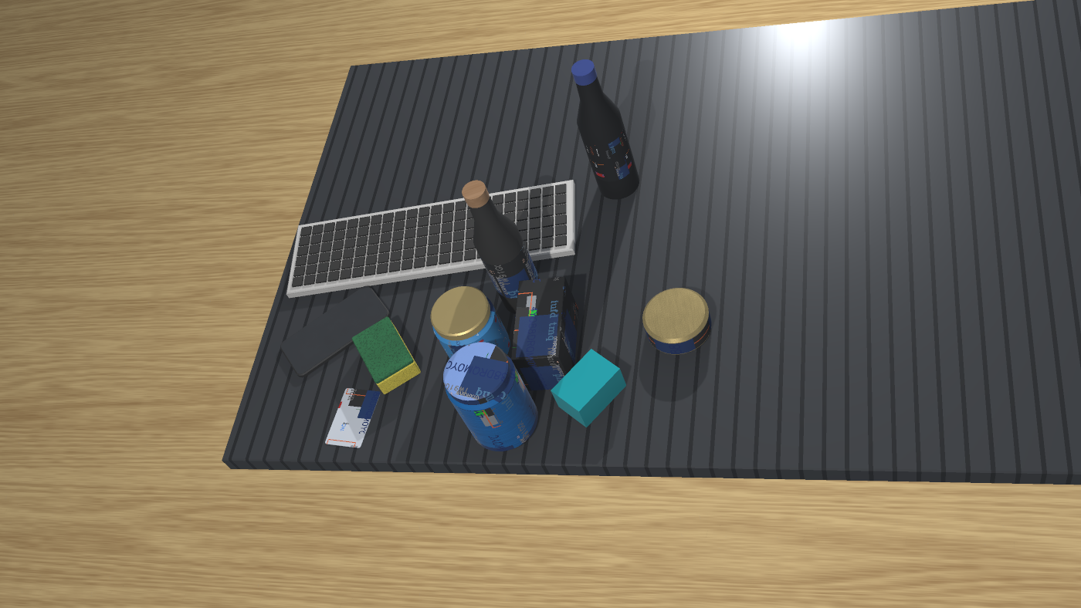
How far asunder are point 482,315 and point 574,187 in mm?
303

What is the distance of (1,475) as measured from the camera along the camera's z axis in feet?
8.753

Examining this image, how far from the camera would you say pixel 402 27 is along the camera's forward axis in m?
3.225

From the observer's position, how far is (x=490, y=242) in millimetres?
1440

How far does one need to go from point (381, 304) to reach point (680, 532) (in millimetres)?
838

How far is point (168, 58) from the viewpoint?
343.2 centimetres

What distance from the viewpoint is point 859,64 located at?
165.7cm

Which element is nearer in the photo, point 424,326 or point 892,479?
point 892,479

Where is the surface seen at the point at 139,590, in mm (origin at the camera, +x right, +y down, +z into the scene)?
(-840, 600, 2390)

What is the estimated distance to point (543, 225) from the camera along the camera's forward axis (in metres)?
1.617

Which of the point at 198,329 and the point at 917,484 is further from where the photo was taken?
the point at 198,329

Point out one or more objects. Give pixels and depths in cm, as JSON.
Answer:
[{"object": "block", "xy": [588, 387], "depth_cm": 141.5}, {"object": "bottle", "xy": [604, 135], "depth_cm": 152.5}]

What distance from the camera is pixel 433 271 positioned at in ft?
5.342

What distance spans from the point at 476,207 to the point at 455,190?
33.3cm

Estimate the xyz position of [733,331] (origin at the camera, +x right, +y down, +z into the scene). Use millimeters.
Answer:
(247, 35, 1456)

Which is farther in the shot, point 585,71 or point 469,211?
point 469,211

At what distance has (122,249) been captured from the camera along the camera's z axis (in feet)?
9.852

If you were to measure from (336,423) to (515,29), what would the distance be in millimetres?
1813
